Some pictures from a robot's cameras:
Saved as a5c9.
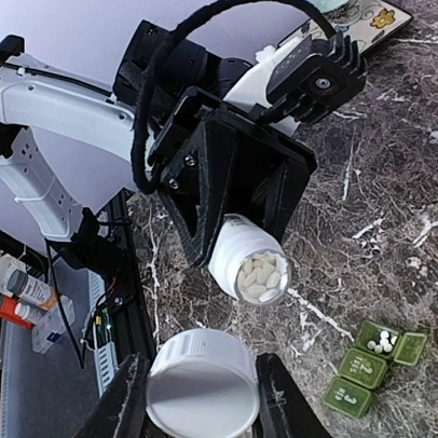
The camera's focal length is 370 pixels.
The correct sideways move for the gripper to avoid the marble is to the left.
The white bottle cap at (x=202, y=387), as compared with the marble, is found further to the left in the image.
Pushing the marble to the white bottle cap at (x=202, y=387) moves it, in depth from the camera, closer
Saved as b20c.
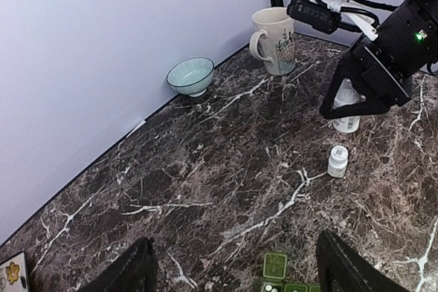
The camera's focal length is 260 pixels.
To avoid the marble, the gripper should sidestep right.
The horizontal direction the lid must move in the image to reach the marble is left.
